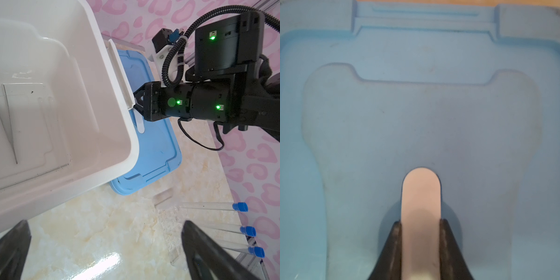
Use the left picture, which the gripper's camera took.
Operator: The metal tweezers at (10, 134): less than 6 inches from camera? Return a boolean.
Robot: false
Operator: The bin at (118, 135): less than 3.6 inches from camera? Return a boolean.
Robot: false
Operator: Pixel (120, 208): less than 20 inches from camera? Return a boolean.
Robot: true
